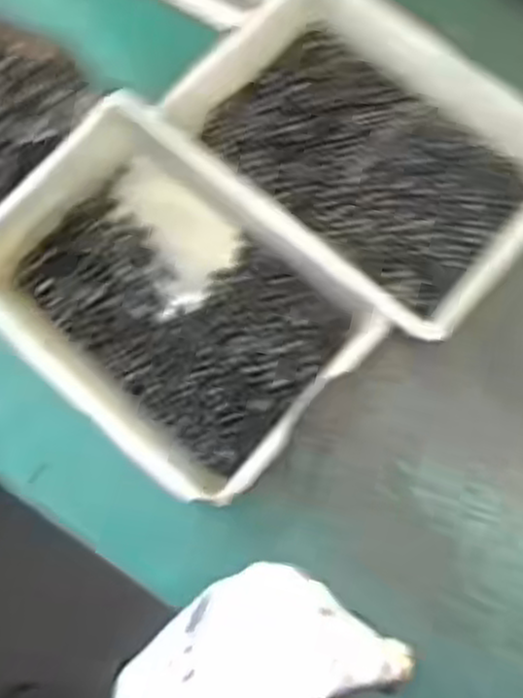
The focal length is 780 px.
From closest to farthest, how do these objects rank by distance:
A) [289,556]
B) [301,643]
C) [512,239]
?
[301,643], [512,239], [289,556]

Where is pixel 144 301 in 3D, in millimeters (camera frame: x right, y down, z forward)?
(-67, -29, 459)

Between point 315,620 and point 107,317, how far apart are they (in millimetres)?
199

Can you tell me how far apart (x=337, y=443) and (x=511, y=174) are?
0.183 metres

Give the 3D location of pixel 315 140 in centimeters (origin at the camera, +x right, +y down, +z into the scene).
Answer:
(3.3, -12.7, 46.1)

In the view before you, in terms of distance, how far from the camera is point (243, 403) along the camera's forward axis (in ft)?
1.433

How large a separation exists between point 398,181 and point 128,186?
16.5cm

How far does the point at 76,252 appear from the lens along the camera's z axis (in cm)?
46.9

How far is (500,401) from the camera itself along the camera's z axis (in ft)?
1.439

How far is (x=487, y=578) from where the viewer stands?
41.7cm

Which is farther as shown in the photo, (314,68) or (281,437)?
(314,68)

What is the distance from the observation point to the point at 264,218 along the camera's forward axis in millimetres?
419

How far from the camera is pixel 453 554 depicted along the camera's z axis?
0.421 meters

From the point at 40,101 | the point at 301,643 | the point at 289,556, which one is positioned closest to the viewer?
the point at 301,643

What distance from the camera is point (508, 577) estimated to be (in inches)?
16.42

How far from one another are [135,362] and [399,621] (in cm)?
19.3

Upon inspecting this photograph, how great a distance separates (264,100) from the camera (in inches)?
18.43

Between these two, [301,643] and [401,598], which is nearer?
[301,643]

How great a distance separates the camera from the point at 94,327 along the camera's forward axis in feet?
1.494

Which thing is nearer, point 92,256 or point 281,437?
point 281,437

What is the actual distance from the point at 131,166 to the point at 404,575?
0.282 m

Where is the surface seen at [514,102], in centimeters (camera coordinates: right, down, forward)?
(14.5, -14.1, 42.2)

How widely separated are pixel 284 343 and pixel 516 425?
136 millimetres
